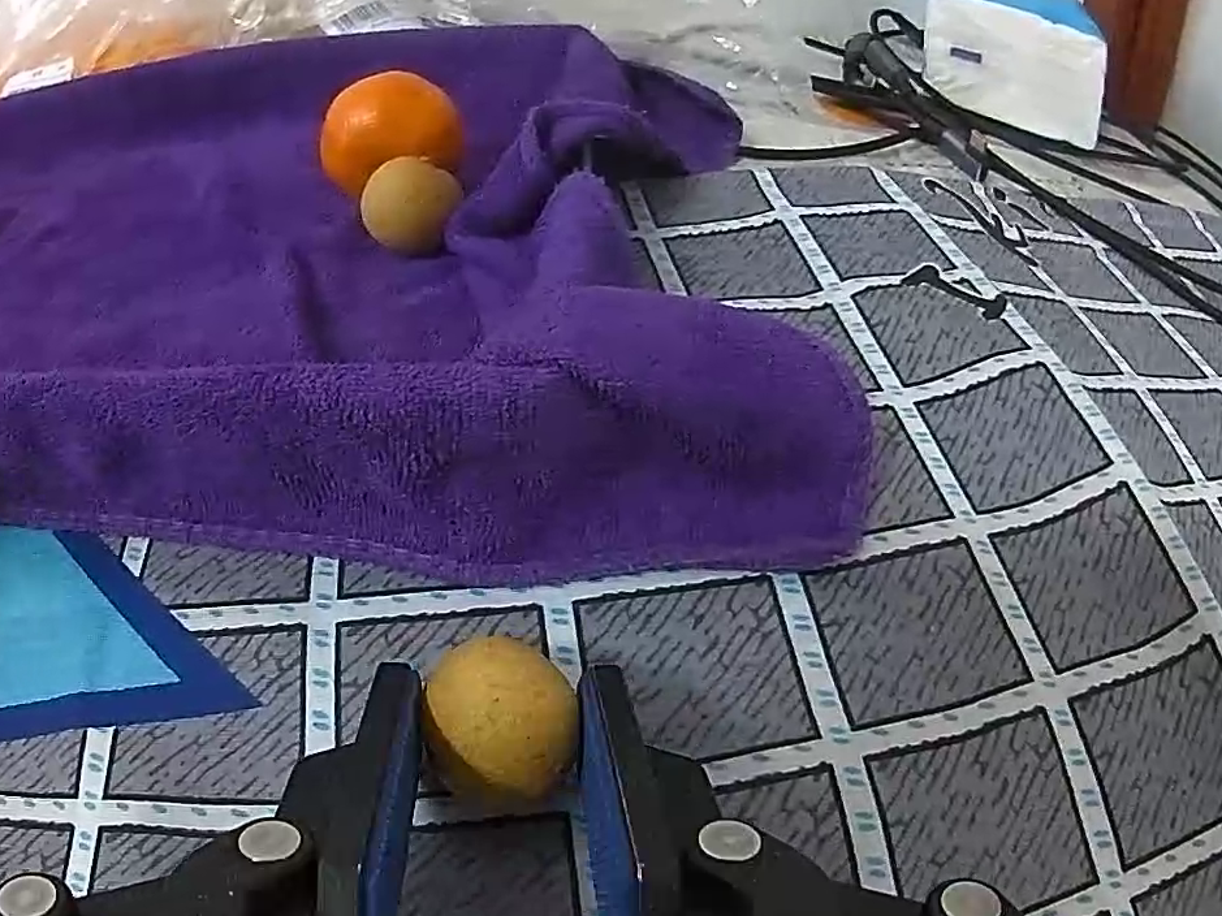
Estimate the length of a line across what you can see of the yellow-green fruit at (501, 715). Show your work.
Real size: about 2.3 cm
Edge pixels: (501, 636), (501, 796)
Size in the image = 796 - 636 = 160 px
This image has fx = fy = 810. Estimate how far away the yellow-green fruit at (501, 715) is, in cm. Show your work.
Distance = focal length * real size / size in the image = 810 * 2.3 / 160 = 11.6 cm
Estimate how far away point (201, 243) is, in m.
0.226
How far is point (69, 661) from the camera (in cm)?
13.9
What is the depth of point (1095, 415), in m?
0.143
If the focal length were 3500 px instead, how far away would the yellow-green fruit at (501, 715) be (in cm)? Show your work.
Distance = focal length * real size / size in the image = 3500 * 2.3 / 160 = 50.3 cm
